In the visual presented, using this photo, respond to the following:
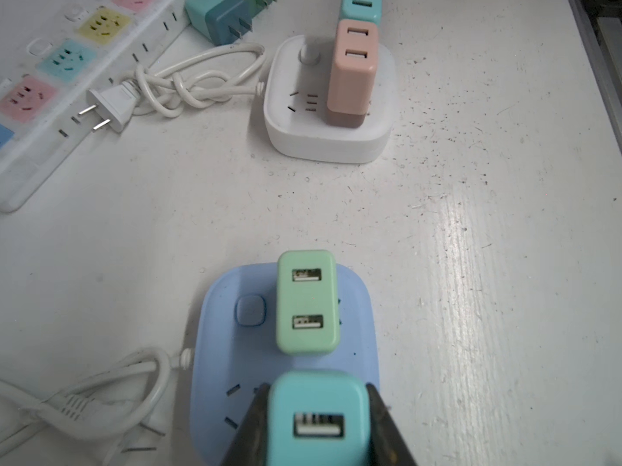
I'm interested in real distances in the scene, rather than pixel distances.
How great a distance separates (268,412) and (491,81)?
304mm

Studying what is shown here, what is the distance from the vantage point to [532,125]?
241 mm

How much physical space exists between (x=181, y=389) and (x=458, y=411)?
166 millimetres

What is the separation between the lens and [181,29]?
28.3cm

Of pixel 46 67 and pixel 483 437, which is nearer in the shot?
pixel 483 437

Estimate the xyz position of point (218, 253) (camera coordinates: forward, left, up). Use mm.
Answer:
(209, 66, -13)

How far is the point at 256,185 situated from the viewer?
8.94 inches

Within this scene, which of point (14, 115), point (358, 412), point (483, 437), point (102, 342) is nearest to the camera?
point (358, 412)

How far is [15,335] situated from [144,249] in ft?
0.296

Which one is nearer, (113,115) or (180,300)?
(180,300)

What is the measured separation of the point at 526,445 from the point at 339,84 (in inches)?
8.77

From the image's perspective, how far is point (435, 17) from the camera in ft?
0.946

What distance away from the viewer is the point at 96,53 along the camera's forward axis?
237mm

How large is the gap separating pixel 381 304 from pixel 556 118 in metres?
0.216

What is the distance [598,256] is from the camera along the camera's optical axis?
0.202 metres

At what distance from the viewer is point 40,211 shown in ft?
0.734

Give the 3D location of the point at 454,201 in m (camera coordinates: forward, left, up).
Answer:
(0.219, -0.108, 0.022)

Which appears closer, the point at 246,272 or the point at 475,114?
the point at 246,272

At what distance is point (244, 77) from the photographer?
0.828 feet

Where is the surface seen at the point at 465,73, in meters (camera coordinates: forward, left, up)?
(0.262, -0.141, 0.136)

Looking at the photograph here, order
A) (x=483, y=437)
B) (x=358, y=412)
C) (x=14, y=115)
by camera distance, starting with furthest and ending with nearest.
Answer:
(x=14, y=115), (x=483, y=437), (x=358, y=412)

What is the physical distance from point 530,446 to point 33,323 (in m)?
0.313

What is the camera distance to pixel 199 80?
242 mm
